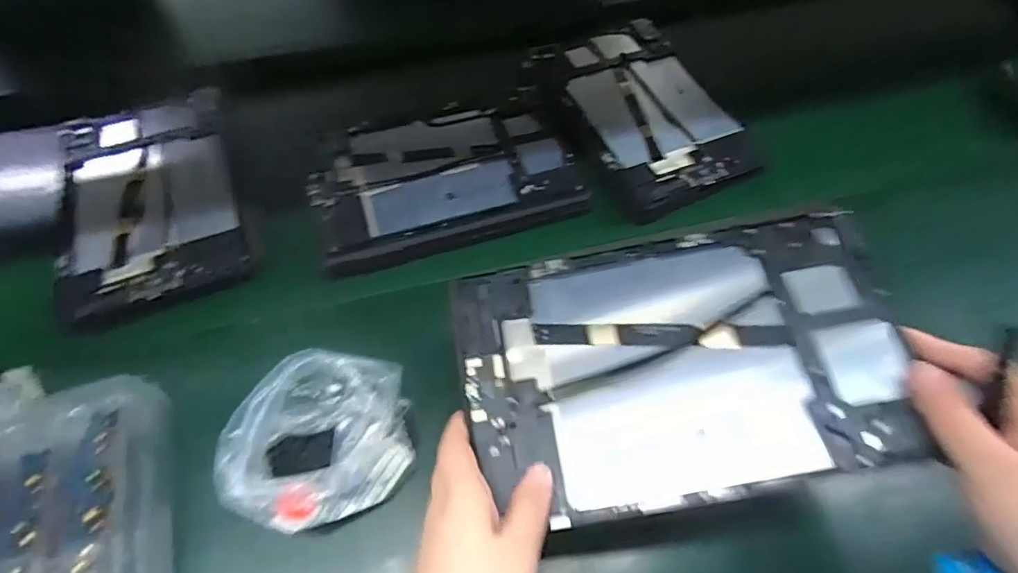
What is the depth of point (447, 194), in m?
0.507
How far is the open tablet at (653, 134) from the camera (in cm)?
56.4
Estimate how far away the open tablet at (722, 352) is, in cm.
31.1
